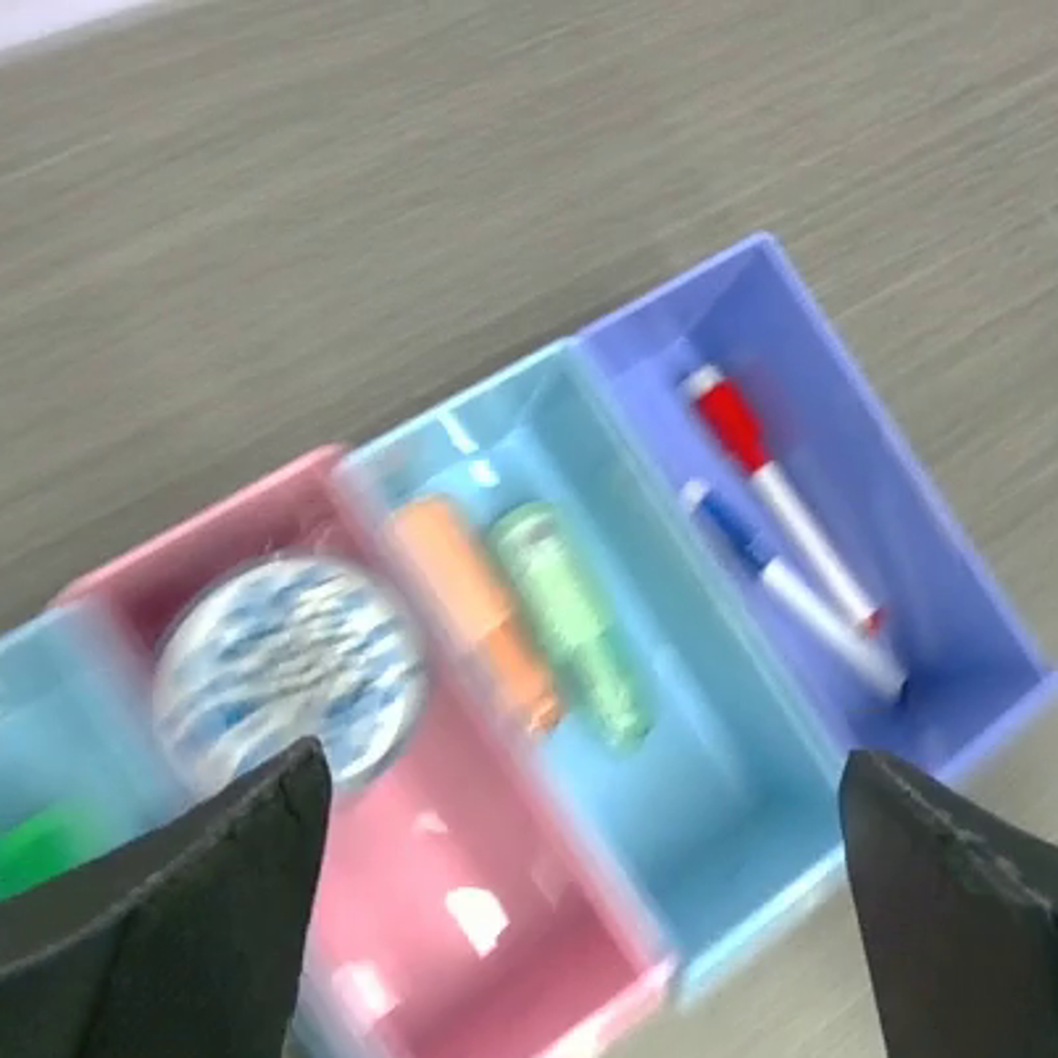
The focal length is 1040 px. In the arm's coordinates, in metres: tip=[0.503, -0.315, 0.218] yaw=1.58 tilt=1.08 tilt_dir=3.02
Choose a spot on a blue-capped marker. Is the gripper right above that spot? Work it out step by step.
Blue-capped marker: at (740, 551)
Where the gripper would land: (460, 797)
Gap right in the image ≈ 0.096 m
Gap up in the image ≈ 0.085 m
Image right, in the arm's axes = (cos(yaw), sin(yaw)) = (cos(1.58), sin(1.58)) = (-0.009, 1.000)
Image up, in the arm's axes = (-sin(yaw), cos(yaw)) = (-1.000, -0.009)
Move = gap right · image right + gap up · image up = 0.096 · (-0.009, 1.000) + 0.085 · (-1.000, -0.009) = (-0.086, 0.095) m
Goal = tip + move = (0.503, -0.315) + (-0.086, 0.095) = (0.417, -0.220) m
Length of the move = √((-0.086)² + 0.095²) = 0.128 m
Lined up (within 0.02 m)? 0.128 ≥ 0.02, so no
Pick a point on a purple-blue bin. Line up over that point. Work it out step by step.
Purple-blue bin: at (740, 314)
Where the gripper would land: (460, 797)
Gap right in the image ≈ 0.082 m
Gap up in the image ≈ 0.154 m
Image right, in the arm's axes = (cos(yaw), sin(yaw)) = (cos(1.58), sin(1.58)) = (-0.009, 1.000)
Image up, in the arm's axes = (-sin(yaw), cos(yaw)) = (-1.000, -0.009)
Move = gap right · image right + gap up · image up = 0.082 · (-0.009, 1.000) + 0.154 · (-1.000, -0.009) = (-0.155, 0.081) m
Goal = tip + move = (0.503, -0.315) + (-0.155, 0.081) = (0.348, -0.234) m
Length of the move = √((-0.155)² + 0.081²) = 0.175 m
Lined up before moving (within 0.02 m)? 0.175 ≥ 0.02, so no
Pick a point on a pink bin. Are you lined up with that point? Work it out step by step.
Pink bin: at (490, 1017)
Where the gripper would land: (460, 797)
Gap right in the image ≈ 0.008 m
Gap up in the image ≈ -0.065 m
Image right, in the arm's axes = (cos(yaw), sin(yaw)) = (cos(1.58), sin(1.58)) = (-0.009, 1.000)
Image up, in the arm's axes = (-sin(yaw), cos(yaw)) = (-1.000, -0.009)
Move = gap right · image right + gap up · image up = 0.008 · (-0.009, 1.000) + (-0.065) · (-1.000, -0.009) = (0.065, 0.009) m
Goal = tip + move = (0.503, -0.315) + (0.065, 0.009) = (0.568, -0.306) m
Length of the move = √(0.065² + 0.009²) = 0.066 m
Lined up (within 0.02 m)? 0.066 ≥ 0.02, so no
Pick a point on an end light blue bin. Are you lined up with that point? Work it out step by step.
End light blue bin: at (717, 814)
Where the gripper would land: (460, 797)
Gap right in the image ≈ 0.087 m
Gap up in the image ≈ -0.006 m
Image right, in the arm's axes = (cos(yaw), sin(yaw)) = (cos(1.58), sin(1.58)) = (-0.009, 1.000)
Image up, in the arm's axes = (-sin(yaw), cos(yaw)) = (-1.000, -0.009)
Move = gap right · image right + gap up · image up = 0.087 · (-0.009, 1.000) + (-0.006) · (-1.000, -0.009) = (0.005, 0.087) m
Goal = tip + move = (0.503, -0.315) + (0.005, 0.087) = (0.508, -0.228) m
Length of the move = √(0.005² + 0.087²) = 0.087 m
Lined up (within 0.02 m)? 0.087 ≥ 0.02, so no
